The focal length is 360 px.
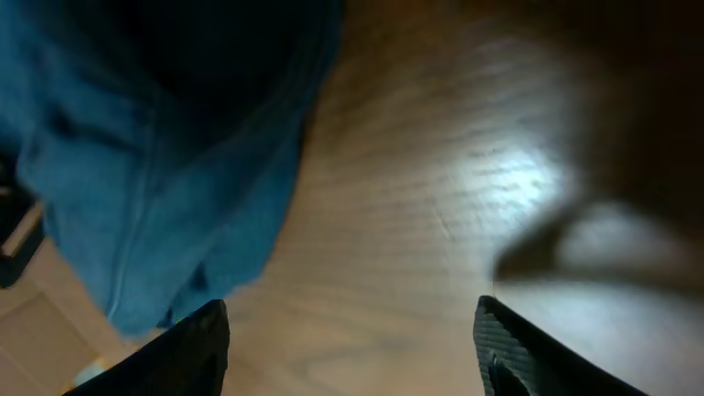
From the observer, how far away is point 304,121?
0.360ft

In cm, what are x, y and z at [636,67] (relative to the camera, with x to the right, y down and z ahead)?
(5.0, -2.2, 6.1)

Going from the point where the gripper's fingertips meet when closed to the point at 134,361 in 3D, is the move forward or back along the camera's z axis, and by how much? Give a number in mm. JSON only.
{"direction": "back", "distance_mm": 32}

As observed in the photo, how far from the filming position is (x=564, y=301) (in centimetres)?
9.1

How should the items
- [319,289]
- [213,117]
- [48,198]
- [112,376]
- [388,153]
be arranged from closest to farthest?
[112,376] → [388,153] → [213,117] → [319,289] → [48,198]

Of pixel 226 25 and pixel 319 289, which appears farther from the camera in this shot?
pixel 319 289

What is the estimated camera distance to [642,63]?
60 mm

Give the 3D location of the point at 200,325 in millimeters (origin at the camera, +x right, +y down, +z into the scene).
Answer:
(-32, 28, 78)

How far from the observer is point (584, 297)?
87 millimetres

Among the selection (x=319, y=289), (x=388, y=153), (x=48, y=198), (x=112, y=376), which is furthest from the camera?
(x=48, y=198)

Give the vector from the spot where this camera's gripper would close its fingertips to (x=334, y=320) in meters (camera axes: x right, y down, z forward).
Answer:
(-0.006, 0.020, 0.063)

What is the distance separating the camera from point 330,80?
3.82 inches

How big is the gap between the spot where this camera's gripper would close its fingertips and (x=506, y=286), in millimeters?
45

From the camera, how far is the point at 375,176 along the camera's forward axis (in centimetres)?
10.5

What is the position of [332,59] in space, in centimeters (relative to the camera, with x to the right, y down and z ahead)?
(-0.4, -3.6, 9.3)

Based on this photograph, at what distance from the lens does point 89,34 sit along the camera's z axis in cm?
12.9

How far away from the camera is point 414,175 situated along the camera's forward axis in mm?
97

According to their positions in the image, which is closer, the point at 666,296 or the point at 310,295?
the point at 666,296

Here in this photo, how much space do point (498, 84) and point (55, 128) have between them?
0.618ft

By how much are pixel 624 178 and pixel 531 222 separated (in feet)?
0.069

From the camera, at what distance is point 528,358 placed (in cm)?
6.8

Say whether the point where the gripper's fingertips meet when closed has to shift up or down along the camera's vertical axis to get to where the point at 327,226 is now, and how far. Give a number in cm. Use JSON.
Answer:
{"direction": "up", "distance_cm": 2.4}

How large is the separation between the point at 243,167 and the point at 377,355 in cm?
9.7

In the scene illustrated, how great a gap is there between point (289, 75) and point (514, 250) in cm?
7.7

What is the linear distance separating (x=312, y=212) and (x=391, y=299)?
42 millimetres

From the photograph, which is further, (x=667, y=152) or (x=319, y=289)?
(x=319, y=289)

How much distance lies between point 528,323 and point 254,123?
0.095 meters
